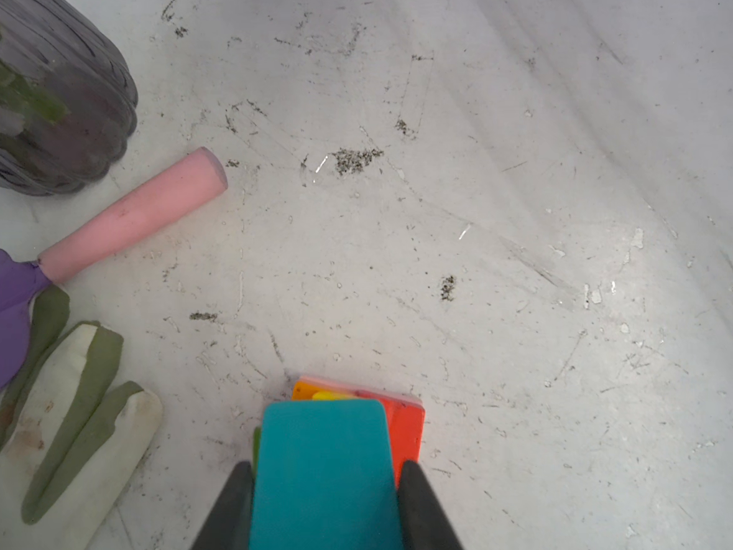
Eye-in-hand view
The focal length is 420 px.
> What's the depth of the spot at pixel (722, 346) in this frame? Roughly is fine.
22 cm
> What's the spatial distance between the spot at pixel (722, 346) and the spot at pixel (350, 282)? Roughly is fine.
18 cm
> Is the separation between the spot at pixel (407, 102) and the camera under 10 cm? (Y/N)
N
